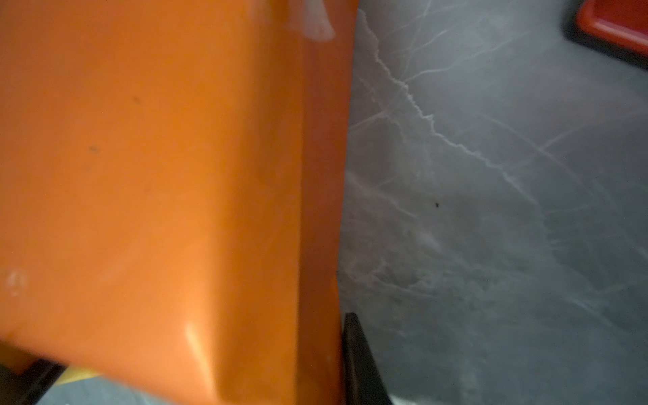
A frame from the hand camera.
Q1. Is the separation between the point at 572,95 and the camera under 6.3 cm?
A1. no

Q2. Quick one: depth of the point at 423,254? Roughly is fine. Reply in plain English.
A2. Its depth is about 10 cm.

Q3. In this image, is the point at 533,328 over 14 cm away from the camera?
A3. no

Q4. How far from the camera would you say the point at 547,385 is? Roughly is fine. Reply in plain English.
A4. 9 cm or so.

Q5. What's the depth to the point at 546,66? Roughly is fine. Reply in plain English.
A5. Estimated at 9 cm.

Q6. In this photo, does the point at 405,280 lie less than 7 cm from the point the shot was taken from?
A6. no

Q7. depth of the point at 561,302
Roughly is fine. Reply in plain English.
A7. Estimated at 9 cm.

